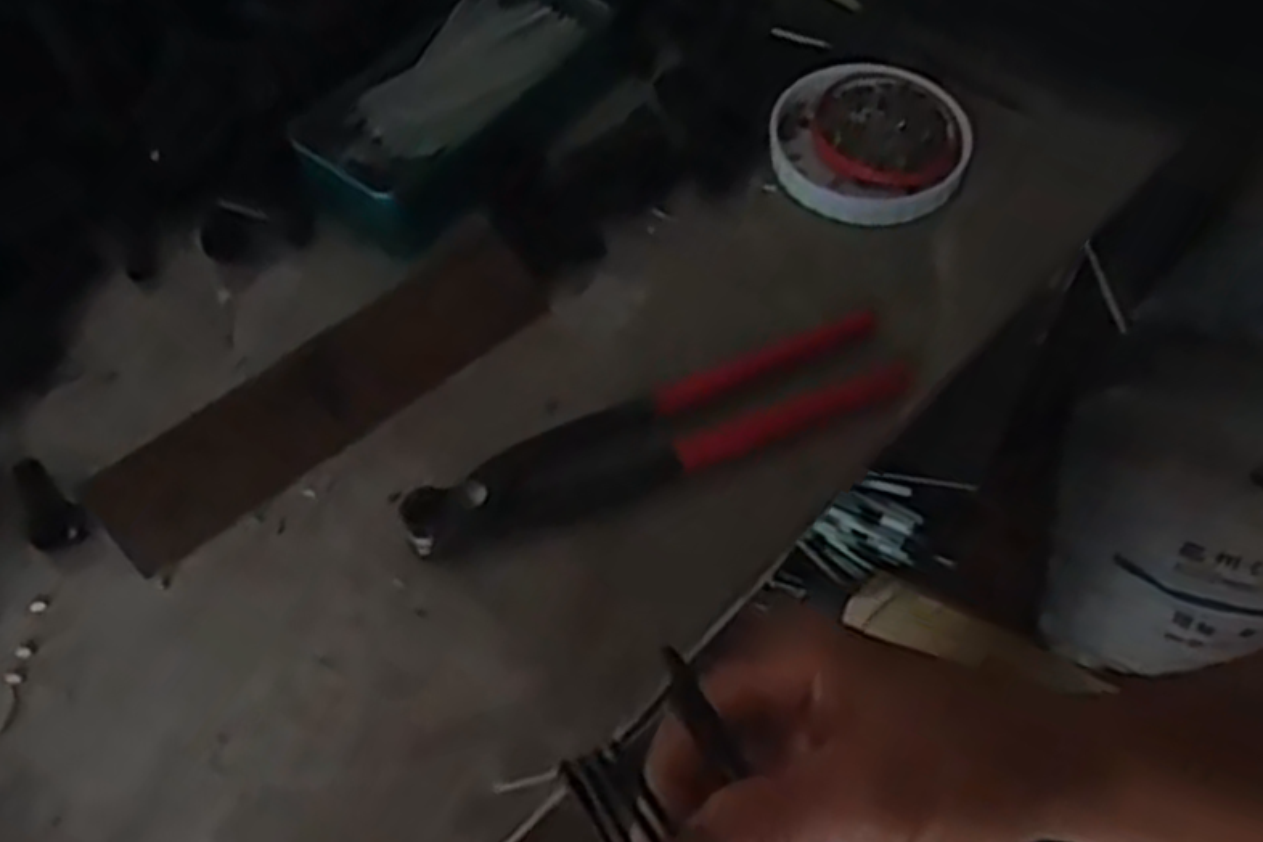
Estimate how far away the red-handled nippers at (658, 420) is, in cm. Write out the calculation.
Opposite edges: (411, 546), (899, 359)
Real span ≈ 19.6 cm
Apparent span = √((899 - 411)² + (546 - 359)²) = 523 px
Focal length ≈ 1160 px
Distance = focal length · real span / apparent span = 1160 · 19.6 / 523 = 43.5 cm
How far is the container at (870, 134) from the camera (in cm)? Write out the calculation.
Opposite edges: (769, 144), (974, 144)
Real span ≈ 9.3 cm
Apparent span = 974 - 769 = 205 px
Distance = focal length · real span / apparent span = 1160 · 9.3 / 205 = 52.6 cm
